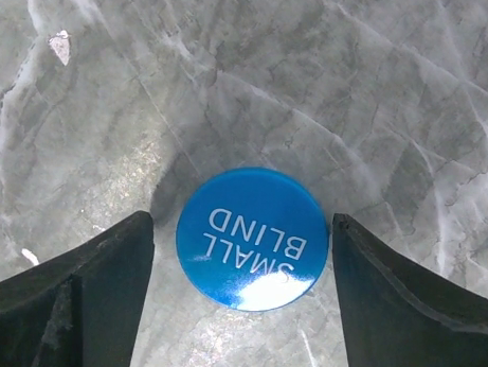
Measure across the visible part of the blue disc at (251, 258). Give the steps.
Actual size: about 4.9 cm
Endpoints: (251, 168), (251, 310)
Size in the image = 310 - 168 = 142 px
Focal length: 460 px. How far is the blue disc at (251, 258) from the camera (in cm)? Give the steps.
Distance = focal length * actual size / size in the image = 460 * 4.9 / 142 = 15.9 cm
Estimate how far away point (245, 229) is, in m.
0.149
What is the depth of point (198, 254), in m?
0.153
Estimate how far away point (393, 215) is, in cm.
15.1
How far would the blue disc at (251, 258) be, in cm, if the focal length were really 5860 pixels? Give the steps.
Distance = focal length * actual size / size in the image = 5860 * 4.9 / 142 = 202.2 cm
